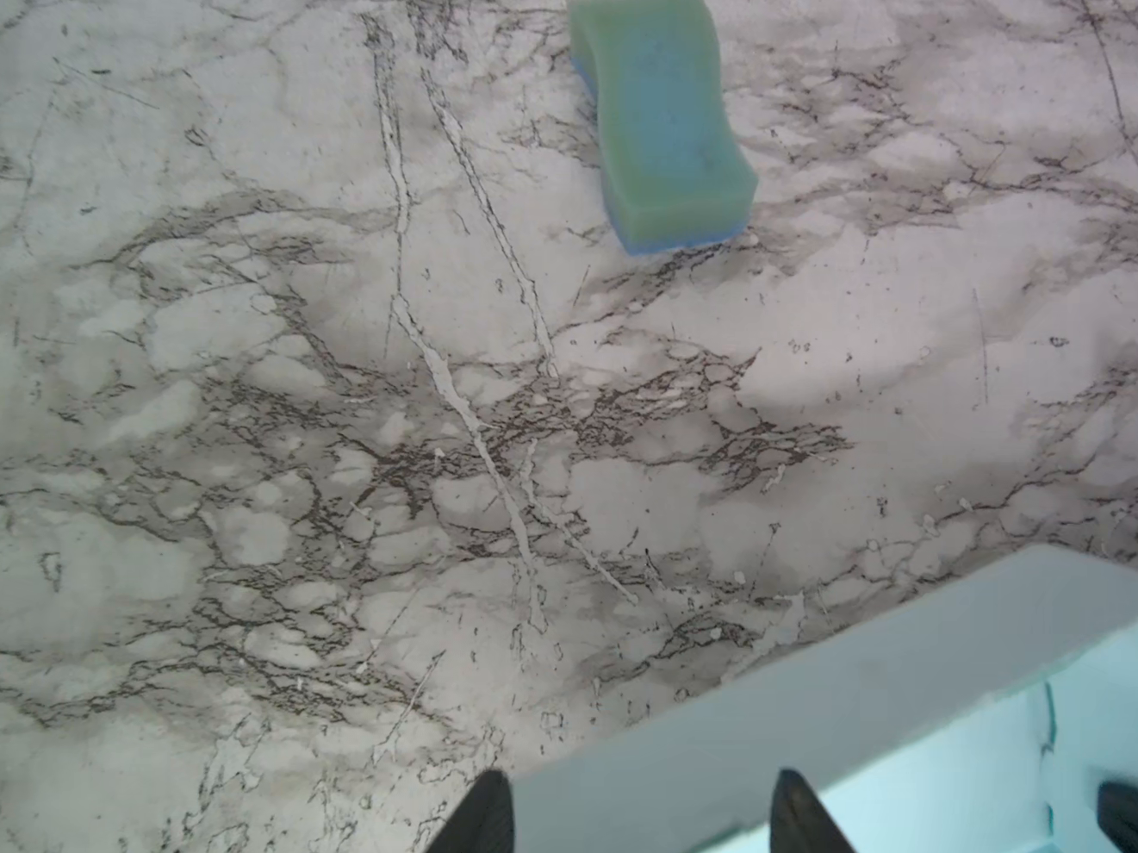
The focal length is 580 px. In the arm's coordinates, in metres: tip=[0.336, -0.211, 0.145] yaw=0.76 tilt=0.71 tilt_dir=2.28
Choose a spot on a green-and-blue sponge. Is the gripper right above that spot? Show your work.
Green-and-blue sponge: pixel (657, 124)
Going straight down, the gripper lands at: (616, 706)
Gap right in the picture ~ 0.017 m
Gap up in the picture ~ 0.227 m
Picture right, in the arm's axes = (cos(yaw), sin(yaw)) = (cos(0.76), sin(0.76)) = (0.725, 0.689)
Picture up, in the arm's axes = (-sin(yaw), cos(yaw)) = (-0.689, 0.725)
Move = gap right * picture right + gap up * picture up = 0.017 * (0.725, 0.689) + 0.227 * (-0.689, 0.725) = (-0.144, 0.176) m
Target = tip + move = (0.336, -0.211) + (-0.144, 0.176) = (0.192, -0.035) m
Length of the move = sqrt((-0.144)**2 + 0.176**2) = 0.227 m
Lined up (within 0.02 m)? 0.227 >= 0.02, so no
